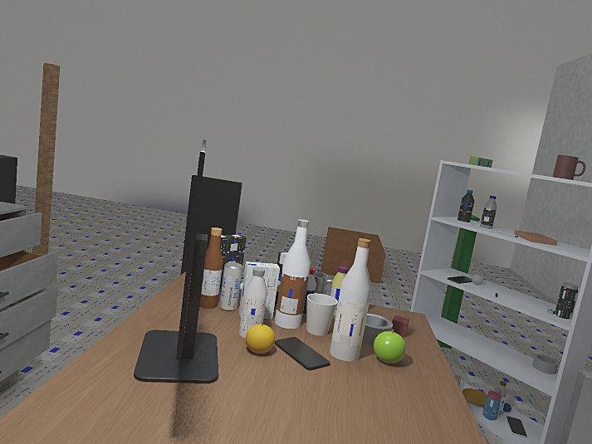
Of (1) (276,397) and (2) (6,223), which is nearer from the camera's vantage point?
(1) (276,397)

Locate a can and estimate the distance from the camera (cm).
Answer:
[231, 286], 130.7 cm

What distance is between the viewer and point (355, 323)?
1.111 m

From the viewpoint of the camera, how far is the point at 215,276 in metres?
1.306

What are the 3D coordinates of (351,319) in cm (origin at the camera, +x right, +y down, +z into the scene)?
(13.6, 23.8, 110.9)

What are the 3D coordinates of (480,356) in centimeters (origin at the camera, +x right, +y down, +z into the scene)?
(88.4, 64.7, 218.2)

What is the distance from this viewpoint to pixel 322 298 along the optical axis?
4.277 ft

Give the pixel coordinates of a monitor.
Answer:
[164, 342]

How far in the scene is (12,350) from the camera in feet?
5.662

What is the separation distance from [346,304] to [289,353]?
18.3 cm

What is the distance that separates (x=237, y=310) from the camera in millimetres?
1336

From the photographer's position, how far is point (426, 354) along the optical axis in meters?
1.233

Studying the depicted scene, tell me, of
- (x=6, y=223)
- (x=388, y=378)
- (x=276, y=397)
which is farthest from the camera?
(x=6, y=223)

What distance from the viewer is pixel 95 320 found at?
263.9 centimetres

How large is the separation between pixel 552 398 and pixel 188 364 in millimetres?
1677

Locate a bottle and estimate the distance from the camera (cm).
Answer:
[253,302], 115.0 cm

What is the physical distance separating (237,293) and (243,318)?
0.163 m

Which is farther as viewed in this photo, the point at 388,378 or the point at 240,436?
the point at 388,378

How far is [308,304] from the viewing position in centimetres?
124.8

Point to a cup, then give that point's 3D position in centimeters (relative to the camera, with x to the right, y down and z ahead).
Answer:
[320,313], at (6.5, 24.8, 123.0)

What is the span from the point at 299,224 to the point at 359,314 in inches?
11.56
